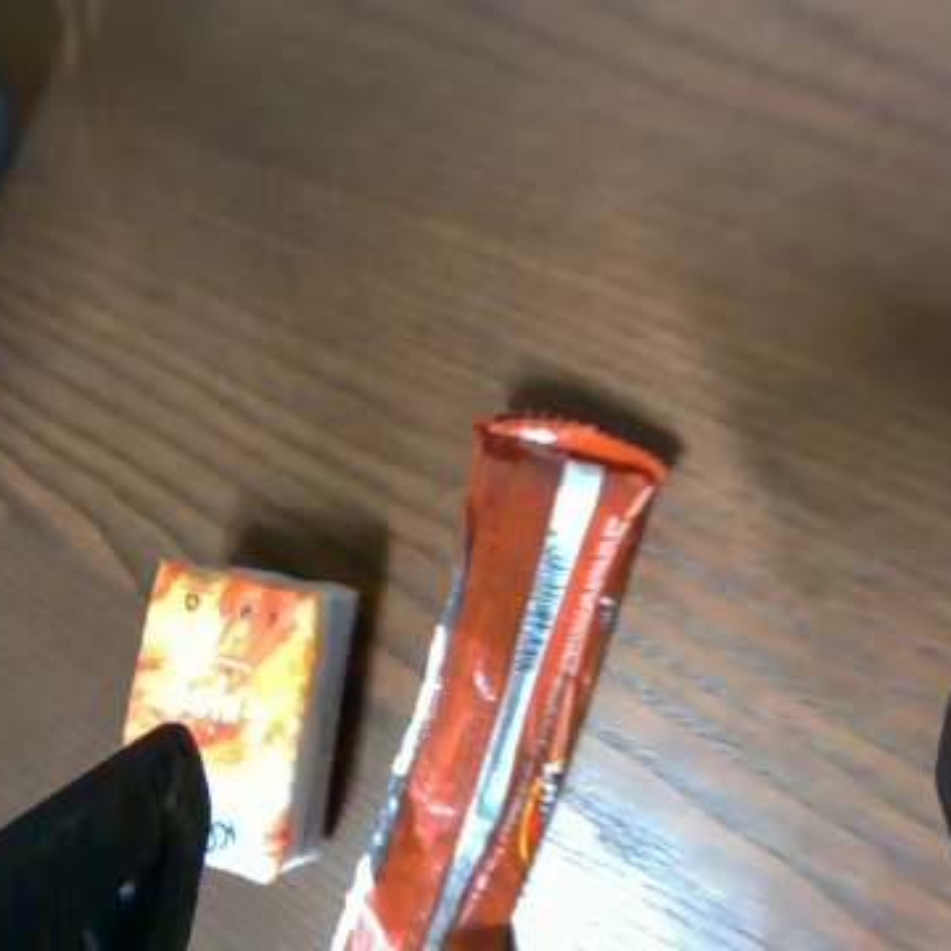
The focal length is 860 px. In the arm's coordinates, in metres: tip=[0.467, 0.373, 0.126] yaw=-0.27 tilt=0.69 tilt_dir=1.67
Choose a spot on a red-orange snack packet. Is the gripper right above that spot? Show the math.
Red-orange snack packet: at (566, 479)
Where the gripper would land: (696, 714)
Error right in the image ≈ -0.028 m
Error up in the image ≈ 0.058 m
Image right, in the arm's axes = (cos(yaw), sin(yaw)) = (cos(-0.27), sin(-0.27)) = (0.964, -0.267)
Image up, in the arm's axes = (-sin(yaw), cos(yaw)) = (0.267, 0.964)
Move = error right * image right + error up * image up = -0.028 * (0.964, -0.267) + 0.058 * (0.267, 0.964) = (-0.012, 0.063) m
New position = tip + move = (0.467, 0.373) + (-0.012, 0.063) = (0.455, 0.436) m
Length of the move = sqrt((-0.012)^2 + 0.063^2) = 0.064 m
Lined up (within 0.02 m)? 0.064 >= 0.02, so no
